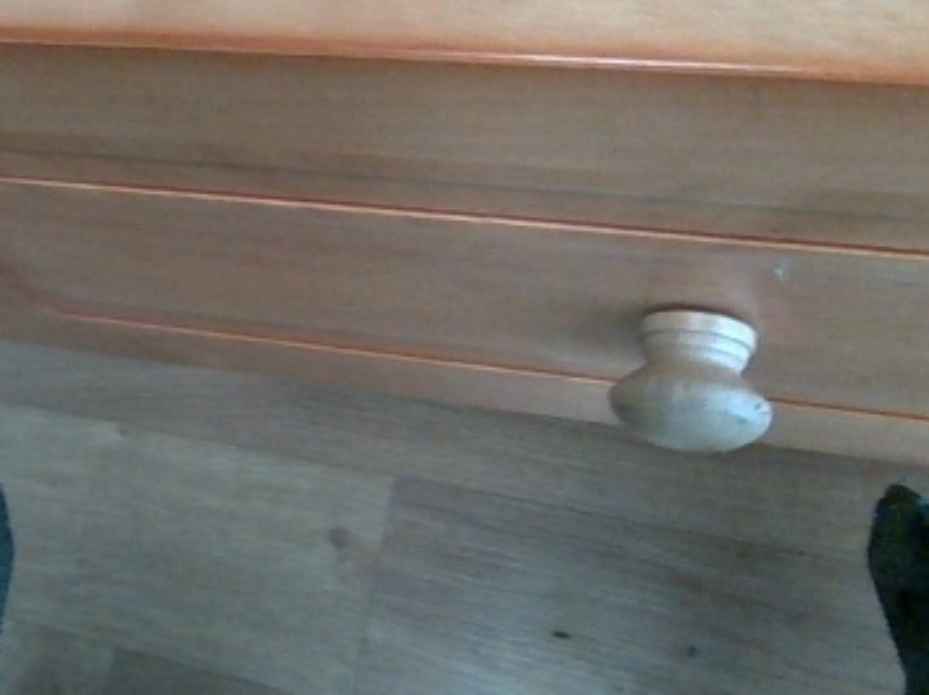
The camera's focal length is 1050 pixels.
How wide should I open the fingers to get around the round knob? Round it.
From the image, the width of the round knob is estimated at 2 centimetres.
